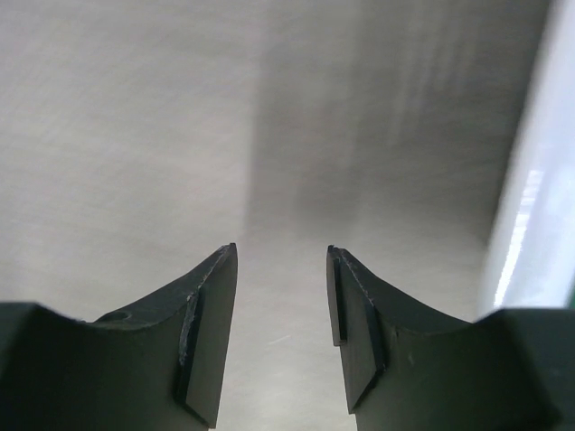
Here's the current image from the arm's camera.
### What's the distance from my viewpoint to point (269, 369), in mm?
~219 millimetres

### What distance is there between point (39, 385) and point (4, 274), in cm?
~25.0 centimetres

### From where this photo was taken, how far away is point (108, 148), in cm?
~19.0 centimetres

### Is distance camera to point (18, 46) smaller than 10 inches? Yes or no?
yes

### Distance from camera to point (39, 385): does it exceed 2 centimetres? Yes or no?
yes

